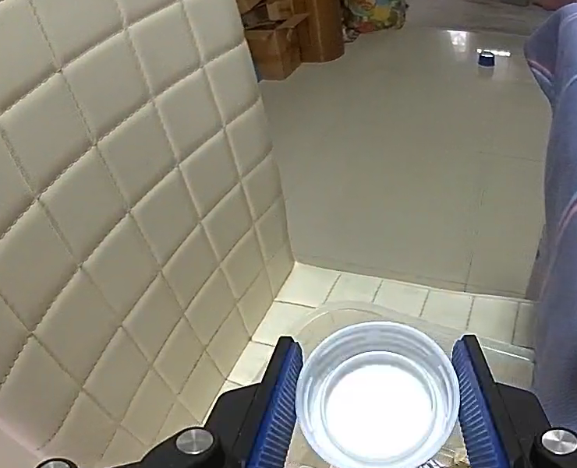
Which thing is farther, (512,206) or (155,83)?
(512,206)

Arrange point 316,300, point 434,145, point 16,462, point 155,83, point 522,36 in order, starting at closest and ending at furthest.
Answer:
point 155,83
point 316,300
point 16,462
point 434,145
point 522,36

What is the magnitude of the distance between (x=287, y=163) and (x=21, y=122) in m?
1.381

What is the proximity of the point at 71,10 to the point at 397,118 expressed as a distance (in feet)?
5.142

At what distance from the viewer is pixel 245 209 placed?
1.631ft

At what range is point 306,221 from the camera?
1.400 metres

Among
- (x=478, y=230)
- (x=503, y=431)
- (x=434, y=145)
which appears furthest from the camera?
(x=434, y=145)

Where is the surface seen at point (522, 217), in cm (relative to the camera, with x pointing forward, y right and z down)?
(125.3, 65.9, -4.9)

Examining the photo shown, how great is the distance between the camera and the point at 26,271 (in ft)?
0.928

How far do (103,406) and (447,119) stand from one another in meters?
1.614

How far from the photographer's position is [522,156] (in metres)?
1.459

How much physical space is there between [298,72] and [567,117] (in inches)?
77.58

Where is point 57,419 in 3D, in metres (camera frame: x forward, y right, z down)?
(0.305, -0.174, 0.131)

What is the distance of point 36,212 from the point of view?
288 mm

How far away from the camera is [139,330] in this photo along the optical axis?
15.41 inches

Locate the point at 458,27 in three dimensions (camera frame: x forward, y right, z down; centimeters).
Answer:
(235.2, 89.1, -114.7)

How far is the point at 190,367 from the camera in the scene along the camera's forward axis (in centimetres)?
46.5

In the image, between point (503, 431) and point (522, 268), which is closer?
point (503, 431)

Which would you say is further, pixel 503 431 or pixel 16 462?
pixel 16 462

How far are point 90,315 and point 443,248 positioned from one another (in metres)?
1.053

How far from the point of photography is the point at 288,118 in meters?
1.850

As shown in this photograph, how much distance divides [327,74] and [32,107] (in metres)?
1.952

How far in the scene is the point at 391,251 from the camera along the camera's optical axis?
1.259m
